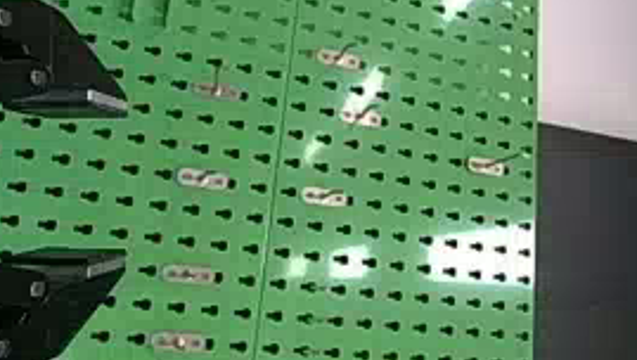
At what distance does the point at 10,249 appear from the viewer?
0.734m

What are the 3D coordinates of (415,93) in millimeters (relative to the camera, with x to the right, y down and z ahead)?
(178, -159, 934)

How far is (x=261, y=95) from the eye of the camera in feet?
2.833

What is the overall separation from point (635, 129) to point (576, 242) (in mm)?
373

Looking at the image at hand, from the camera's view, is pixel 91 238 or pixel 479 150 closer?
pixel 91 238

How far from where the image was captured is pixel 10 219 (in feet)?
2.490

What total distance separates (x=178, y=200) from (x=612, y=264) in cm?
86.9

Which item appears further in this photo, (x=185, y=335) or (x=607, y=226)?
(x=607, y=226)

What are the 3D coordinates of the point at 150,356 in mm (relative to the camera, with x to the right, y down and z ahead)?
(-246, 258, 752)

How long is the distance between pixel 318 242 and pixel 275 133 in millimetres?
194

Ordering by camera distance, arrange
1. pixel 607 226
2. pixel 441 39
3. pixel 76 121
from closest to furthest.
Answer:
pixel 76 121, pixel 441 39, pixel 607 226

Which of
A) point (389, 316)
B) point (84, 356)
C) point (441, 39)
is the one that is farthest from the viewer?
point (441, 39)

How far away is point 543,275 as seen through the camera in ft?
3.244

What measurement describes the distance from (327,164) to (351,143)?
0.065 m

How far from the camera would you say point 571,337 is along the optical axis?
3.230ft

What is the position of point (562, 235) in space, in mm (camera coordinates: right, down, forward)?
(493, 112, 1015)

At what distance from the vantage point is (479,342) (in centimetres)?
87.7

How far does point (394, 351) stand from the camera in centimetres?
83.9

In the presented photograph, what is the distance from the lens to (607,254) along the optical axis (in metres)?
1.035

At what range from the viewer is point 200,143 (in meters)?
0.824

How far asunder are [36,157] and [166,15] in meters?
0.303

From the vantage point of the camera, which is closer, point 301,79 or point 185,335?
point 185,335

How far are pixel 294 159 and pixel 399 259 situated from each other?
24.5 centimetres
